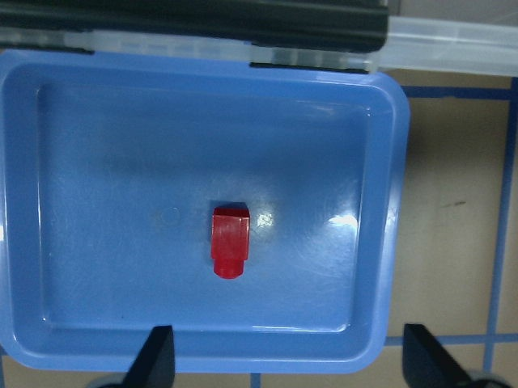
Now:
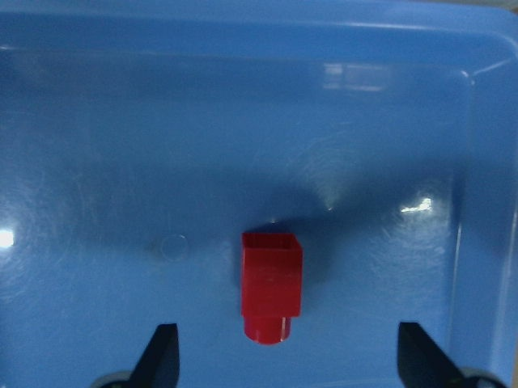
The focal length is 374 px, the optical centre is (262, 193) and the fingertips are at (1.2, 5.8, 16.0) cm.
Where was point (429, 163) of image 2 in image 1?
[341, 168]
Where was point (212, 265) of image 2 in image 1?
[194, 228]
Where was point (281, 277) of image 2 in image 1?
[237, 233]
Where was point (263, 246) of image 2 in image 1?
[227, 215]
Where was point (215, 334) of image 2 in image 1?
[195, 273]
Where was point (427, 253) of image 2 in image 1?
[340, 228]
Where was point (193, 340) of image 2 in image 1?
[181, 278]
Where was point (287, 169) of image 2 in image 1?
[247, 167]
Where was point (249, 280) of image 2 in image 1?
[216, 234]
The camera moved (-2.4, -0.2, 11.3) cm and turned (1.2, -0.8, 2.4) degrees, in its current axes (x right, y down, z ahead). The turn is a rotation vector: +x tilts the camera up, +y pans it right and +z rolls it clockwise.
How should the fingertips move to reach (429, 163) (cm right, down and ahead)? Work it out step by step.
Same point in image 1: (341, 168)
Lens distortion: small
Without the rotation = (341, 168) rotated by (-1.2, 0.8, -2.4) degrees = (345, 172)
Disparity in x = 345 - 429 = -84 px
Pixels from centre = 345 - 262 = 83 px
Depth = (focal length * move right - pixels from centre * move ahead) / disparity = (374 * (-2.4) - 83 * 11.3) / (-84) = (-897.6 - 937.9) / (-84) = -1835.5 / (-84) = 21.9 cm
Right of the camera = (x - centre x) * depth / focal length = (429 - 262) * 21.9 / 374 = 9.8 cm
Down from the camera = (y - centre y) * depth / focal length = (163 - 193) * 21.9 / 374 = -1.8 cm
From the fingertips = (right, down, depth) - fingertips = (9.8, -1.8, 21.9) - (1.2, 5.8, 16.0) = (8.6, -7.6, 5.9) cm
Is that point where the fingertips would close? no
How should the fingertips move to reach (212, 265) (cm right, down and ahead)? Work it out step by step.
Same point in image 1: (194, 228)
Lens distortion: small
Without the rotation = (194, 228) rotated by (-1.2, 0.8, -2.4) degrees = (201, 239)
Disparity in y = 239 - 265 = -26 px
Pixels from centre = 239 - 193 = 46 px
Depth = (focal length * move down - pixels from centre * move ahead) / disparity = (374 * (-0.2) - 46 * 11.3) / (-26) = (-74.8 - 519.8) / (-26) = -594.6 / (-26) = 22.9 cm
Right of the camera = (x - centre x) * depth / focal length = (212 - 262) * 22.9 / 374 = -3.1 cm
Down from the camera = (y - centre y) * depth / focal length = (265 - 193) * 22.9 / 374 = 4.4 cm
From the fingertips = (right, down, depth) - fingertips = (-3.1, 4.4, 22.9) - (1.2, 5.8, 16.0) = (-4.3, -1.4, 6.9) cm
Is that point where the fingertips would close? no
